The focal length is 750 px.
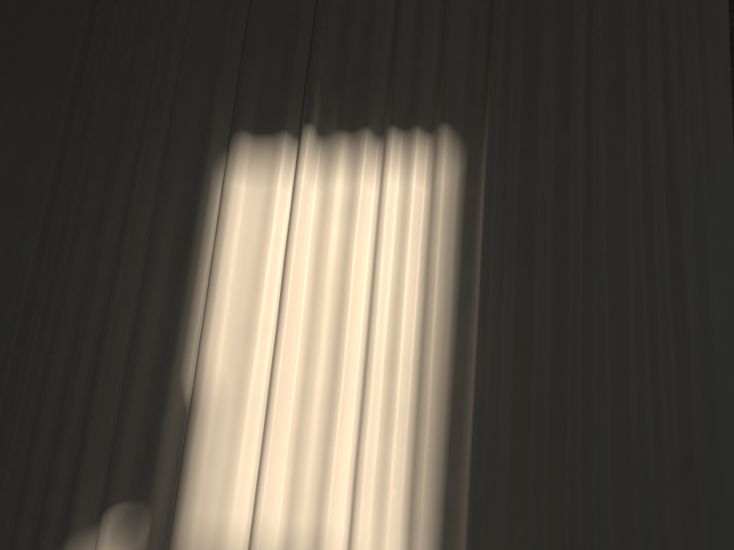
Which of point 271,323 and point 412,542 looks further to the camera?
point 271,323

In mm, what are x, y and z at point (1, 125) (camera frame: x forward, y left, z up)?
(6500, 3102, 1260)

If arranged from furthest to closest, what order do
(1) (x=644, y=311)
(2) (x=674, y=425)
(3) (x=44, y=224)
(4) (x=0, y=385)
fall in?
(3) (x=44, y=224) > (4) (x=0, y=385) > (1) (x=644, y=311) > (2) (x=674, y=425)

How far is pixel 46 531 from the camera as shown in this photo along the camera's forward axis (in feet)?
16.6

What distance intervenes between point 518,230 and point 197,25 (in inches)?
127

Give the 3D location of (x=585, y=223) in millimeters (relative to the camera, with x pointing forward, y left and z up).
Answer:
(5084, -1462, 339)

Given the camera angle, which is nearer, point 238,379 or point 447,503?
point 447,503

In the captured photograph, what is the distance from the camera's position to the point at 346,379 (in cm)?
502

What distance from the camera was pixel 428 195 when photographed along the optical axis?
5.45 meters

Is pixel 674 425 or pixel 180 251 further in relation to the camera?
pixel 180 251

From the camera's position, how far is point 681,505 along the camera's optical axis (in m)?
4.31

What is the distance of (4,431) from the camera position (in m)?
5.45

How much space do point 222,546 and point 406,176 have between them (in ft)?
9.45

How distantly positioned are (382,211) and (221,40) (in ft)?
7.01

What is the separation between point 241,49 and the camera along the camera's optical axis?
632cm

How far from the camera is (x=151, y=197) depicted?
600cm

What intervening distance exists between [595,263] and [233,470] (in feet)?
9.09

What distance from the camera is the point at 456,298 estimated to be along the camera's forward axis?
5.10 meters

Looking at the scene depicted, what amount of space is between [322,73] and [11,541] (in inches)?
164

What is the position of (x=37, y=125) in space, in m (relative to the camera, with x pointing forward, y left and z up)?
(6.42, 2.76, 1.24)

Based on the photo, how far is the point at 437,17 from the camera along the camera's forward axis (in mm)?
5993

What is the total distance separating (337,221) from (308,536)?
7.34 ft

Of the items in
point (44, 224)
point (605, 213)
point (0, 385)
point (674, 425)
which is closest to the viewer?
point (674, 425)
